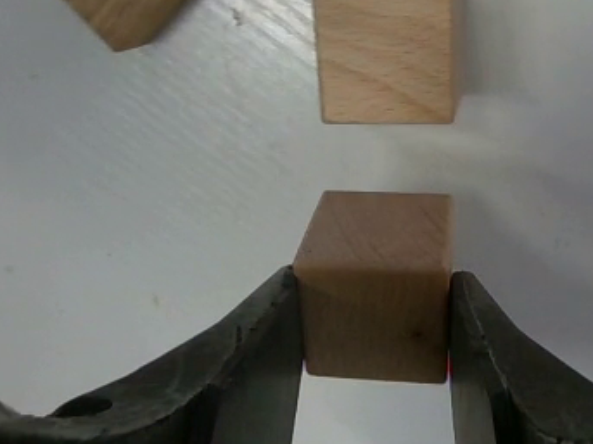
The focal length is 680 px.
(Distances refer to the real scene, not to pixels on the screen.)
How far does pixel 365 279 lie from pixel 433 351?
0.067 ft

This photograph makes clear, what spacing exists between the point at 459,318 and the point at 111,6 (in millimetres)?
116

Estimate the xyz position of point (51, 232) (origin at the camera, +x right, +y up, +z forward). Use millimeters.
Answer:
(-75, -3, 224)

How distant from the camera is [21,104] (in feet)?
0.685

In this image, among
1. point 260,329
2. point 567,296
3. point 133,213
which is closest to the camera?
point 260,329

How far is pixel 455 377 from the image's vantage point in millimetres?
122

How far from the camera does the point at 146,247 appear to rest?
0.216 m

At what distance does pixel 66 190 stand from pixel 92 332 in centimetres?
4.9

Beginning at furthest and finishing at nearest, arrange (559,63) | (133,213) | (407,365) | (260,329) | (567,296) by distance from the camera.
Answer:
(133,213) > (567,296) > (559,63) > (407,365) > (260,329)

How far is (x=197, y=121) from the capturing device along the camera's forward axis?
194 millimetres

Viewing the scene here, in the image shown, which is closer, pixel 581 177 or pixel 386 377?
pixel 386 377

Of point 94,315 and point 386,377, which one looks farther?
point 94,315

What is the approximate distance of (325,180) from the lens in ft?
0.620

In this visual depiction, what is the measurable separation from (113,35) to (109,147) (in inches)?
1.57

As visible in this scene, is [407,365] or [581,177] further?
[581,177]

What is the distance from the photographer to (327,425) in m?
0.222

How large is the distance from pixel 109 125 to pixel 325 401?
0.106 meters

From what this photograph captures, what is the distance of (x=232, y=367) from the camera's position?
0.094 metres

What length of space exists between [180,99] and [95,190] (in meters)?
0.042

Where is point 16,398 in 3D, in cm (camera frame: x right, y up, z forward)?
(-9.7, -6.2, 25.7)

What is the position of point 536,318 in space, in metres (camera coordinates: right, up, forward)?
(0.068, -0.028, 0.186)

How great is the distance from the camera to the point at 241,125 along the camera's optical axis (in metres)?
0.190

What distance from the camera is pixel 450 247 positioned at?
0.132 meters
